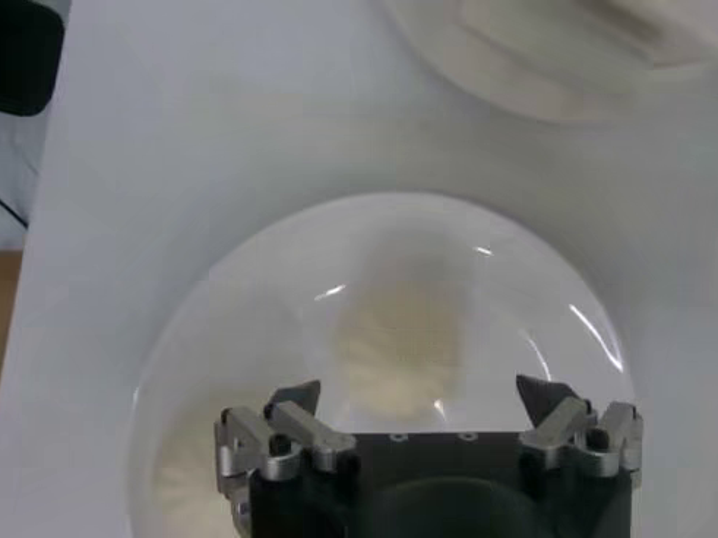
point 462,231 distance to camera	289 millimeters.
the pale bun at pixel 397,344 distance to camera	300 millimeters.
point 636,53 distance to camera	177 millimeters.
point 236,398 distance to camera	289 millimeters.
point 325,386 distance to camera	297 millimeters.
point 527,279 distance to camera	296 millimeters.
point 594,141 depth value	319 millimeters.
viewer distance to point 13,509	286 millimeters.
